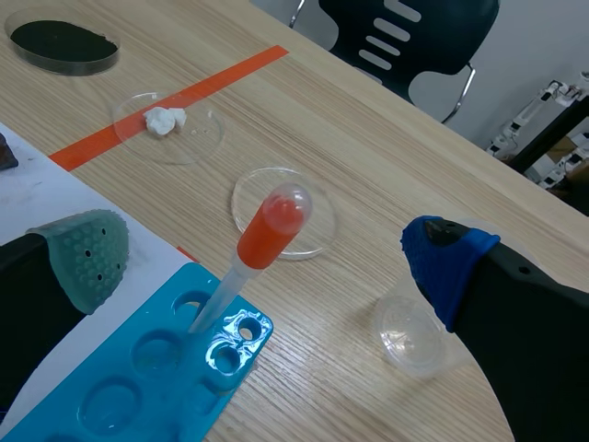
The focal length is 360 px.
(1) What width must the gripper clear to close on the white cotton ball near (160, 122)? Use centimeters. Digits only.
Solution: 2.3
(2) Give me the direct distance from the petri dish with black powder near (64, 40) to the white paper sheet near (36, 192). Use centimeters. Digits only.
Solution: 18.1
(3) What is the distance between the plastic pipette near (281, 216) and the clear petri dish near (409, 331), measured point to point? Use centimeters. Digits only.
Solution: 21.0
